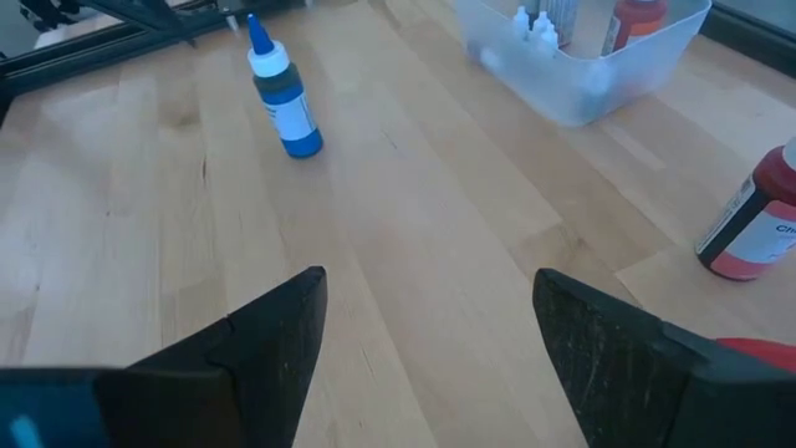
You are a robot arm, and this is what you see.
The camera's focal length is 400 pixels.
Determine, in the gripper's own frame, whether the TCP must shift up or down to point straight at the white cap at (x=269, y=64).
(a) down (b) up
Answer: b
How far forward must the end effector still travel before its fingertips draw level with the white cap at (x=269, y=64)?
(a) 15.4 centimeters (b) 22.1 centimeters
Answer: b
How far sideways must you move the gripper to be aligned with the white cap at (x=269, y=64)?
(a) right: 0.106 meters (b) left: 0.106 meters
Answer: b
